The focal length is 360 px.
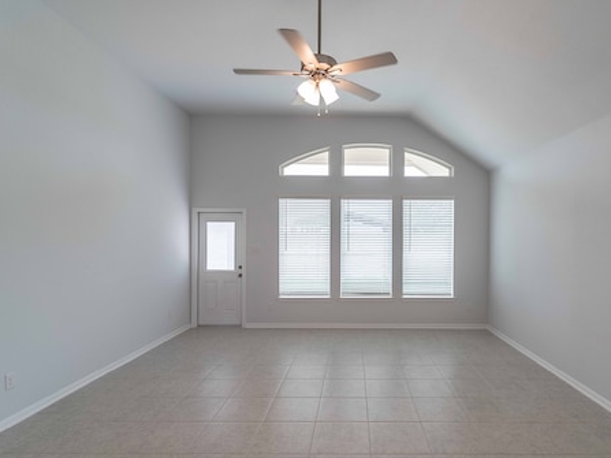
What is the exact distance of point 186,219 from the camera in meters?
6.06

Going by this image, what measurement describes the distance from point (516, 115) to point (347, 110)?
2507 mm

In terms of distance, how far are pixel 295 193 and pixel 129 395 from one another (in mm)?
3576

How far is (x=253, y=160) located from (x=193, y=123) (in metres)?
1.14

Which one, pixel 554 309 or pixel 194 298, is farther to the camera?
pixel 194 298

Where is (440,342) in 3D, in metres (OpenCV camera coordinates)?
(1.96, 1.64, 4.85)

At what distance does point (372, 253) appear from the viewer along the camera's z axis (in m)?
5.83

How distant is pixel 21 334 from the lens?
319 cm

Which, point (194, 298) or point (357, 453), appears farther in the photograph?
point (194, 298)

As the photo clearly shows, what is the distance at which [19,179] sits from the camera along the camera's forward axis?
3.22 metres

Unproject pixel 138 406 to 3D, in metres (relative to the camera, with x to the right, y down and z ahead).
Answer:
(-1.43, 1.56, 3.32)

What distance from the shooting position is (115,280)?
14.2 ft

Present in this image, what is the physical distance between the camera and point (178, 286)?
19.0 feet

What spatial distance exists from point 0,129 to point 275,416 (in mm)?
3070

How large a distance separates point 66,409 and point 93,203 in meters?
1.94

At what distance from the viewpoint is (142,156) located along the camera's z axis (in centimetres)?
491

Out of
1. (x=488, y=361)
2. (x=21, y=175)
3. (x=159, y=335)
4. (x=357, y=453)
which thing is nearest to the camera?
(x=357, y=453)

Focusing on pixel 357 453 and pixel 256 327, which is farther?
pixel 256 327

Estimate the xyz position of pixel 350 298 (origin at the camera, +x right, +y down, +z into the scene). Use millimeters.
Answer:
(775, 1156, 5792)

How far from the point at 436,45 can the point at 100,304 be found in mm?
4398

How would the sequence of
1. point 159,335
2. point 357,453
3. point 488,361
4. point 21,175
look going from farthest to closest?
point 159,335 > point 488,361 > point 21,175 > point 357,453

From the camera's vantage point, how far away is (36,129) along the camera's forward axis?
3.38m

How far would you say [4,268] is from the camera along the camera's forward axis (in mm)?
3061
